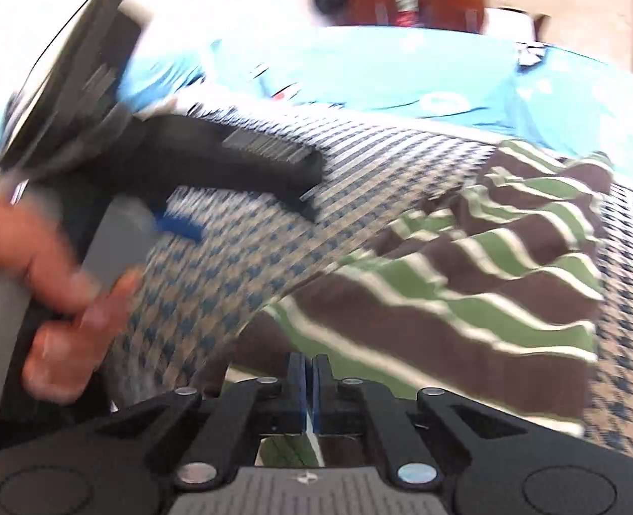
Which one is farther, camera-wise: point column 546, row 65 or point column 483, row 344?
point column 546, row 65
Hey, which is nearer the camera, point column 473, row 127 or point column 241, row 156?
point column 241, row 156
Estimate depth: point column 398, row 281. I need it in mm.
234 mm
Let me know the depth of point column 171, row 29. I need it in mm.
1102 mm
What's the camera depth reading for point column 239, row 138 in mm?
149 mm
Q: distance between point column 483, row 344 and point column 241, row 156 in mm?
160 mm
